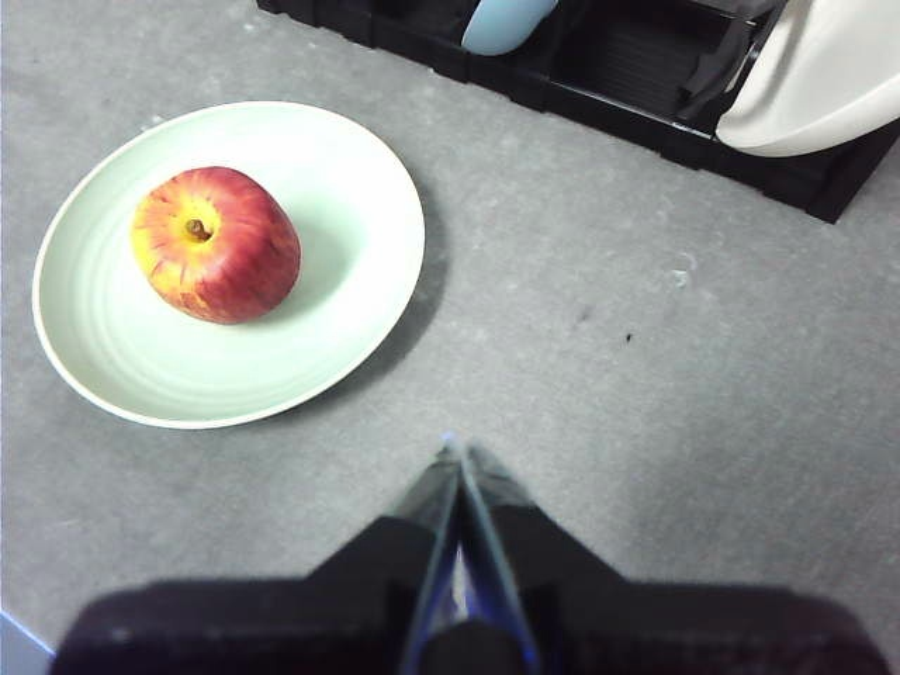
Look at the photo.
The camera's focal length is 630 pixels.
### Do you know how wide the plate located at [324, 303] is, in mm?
195 millimeters

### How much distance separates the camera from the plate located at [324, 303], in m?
0.333 meters

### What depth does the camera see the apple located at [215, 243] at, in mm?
275 millimeters

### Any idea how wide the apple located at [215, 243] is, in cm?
6.5 centimeters

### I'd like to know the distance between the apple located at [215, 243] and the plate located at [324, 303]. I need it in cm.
7.0 centimeters

